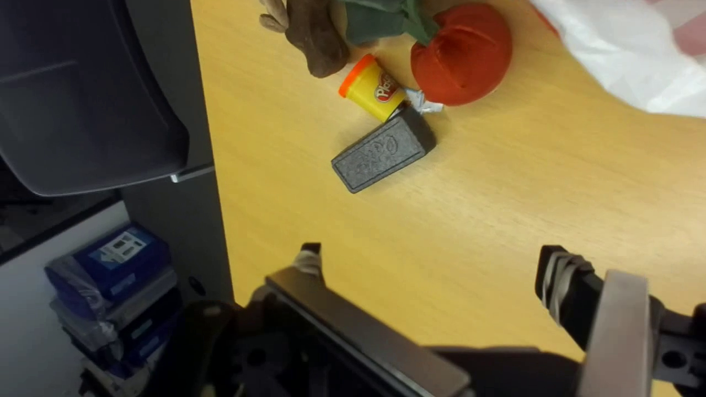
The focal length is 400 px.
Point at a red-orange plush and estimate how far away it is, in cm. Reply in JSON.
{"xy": [466, 58], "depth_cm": 30.6}
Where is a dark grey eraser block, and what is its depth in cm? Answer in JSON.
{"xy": [381, 157], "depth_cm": 44.2}
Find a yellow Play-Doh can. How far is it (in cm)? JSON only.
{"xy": [376, 94], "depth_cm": 39.2}
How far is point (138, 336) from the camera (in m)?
3.494
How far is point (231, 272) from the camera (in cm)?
86.5
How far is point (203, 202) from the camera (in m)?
2.639
